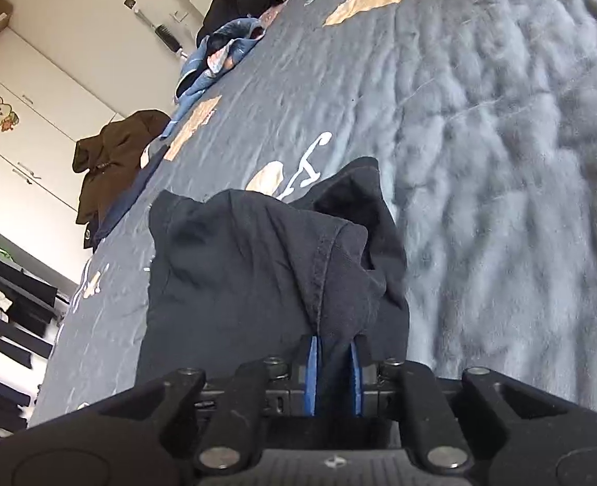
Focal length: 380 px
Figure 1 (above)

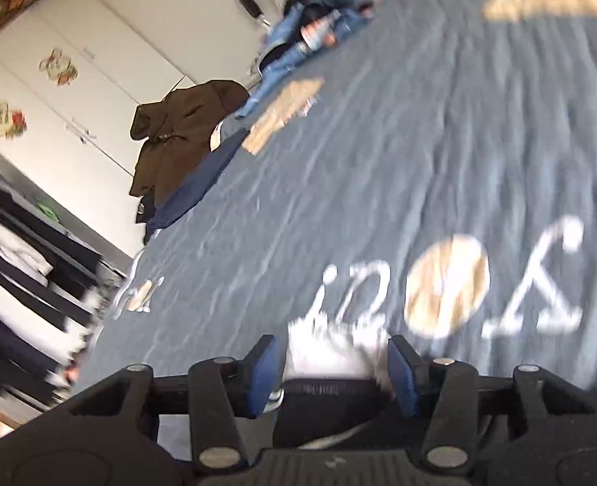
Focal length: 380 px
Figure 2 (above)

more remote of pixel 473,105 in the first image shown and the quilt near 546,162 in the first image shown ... pixel 473,105 in the first image shown
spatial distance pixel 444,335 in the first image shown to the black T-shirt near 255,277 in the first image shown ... 9.7 cm
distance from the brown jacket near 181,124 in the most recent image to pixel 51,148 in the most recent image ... 124.2 cm
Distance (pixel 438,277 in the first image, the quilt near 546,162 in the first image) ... 8.0 cm
